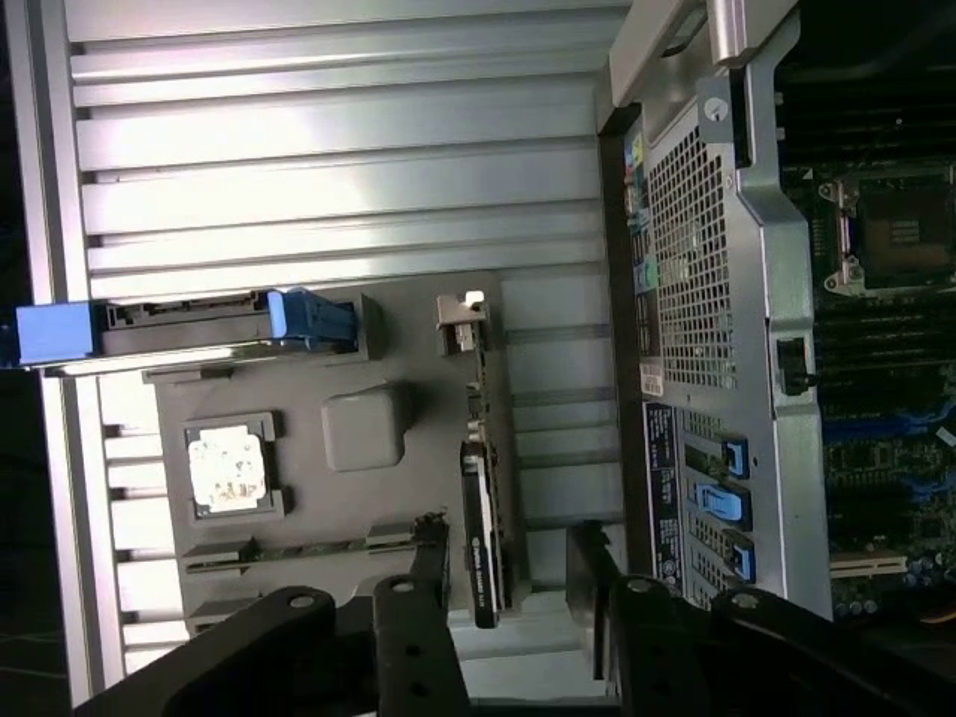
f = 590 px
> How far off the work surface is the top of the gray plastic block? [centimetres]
Its top is 14.6 cm up.
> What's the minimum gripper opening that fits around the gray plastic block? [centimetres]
About 3.2 cm.
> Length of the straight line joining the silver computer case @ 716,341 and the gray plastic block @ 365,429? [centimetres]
Roughly 14.7 cm in a straight line.
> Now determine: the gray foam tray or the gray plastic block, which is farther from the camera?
The gray foam tray is the farther one.
